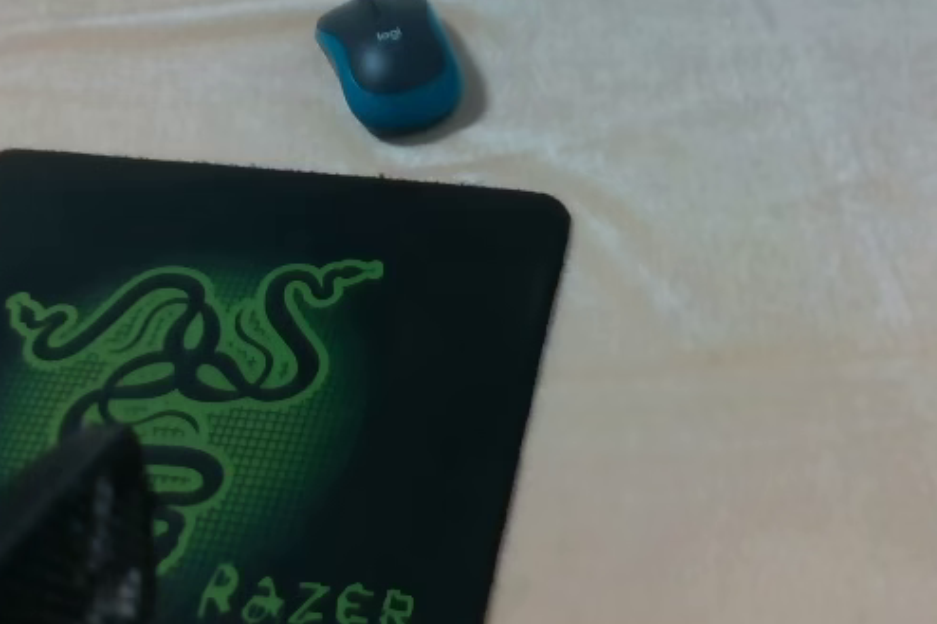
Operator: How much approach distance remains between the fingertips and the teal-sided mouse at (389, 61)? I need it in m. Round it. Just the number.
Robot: 0.40
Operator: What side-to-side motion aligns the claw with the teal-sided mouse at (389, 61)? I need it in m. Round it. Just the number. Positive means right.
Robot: -0.07
